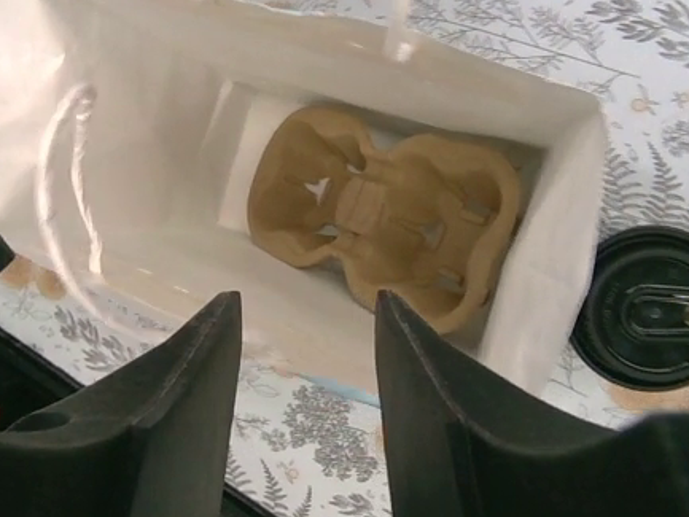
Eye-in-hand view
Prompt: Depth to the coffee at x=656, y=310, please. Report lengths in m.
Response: It's 0.336 m away.

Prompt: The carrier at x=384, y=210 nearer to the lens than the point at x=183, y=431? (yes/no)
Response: No

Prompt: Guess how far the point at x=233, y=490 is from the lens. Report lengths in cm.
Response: About 50.9 cm.

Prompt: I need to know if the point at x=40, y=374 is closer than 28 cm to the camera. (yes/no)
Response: No

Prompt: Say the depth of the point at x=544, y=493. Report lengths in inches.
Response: Around 1.9 in.

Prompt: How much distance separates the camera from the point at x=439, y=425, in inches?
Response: It's roughly 3.0 in from the lens.

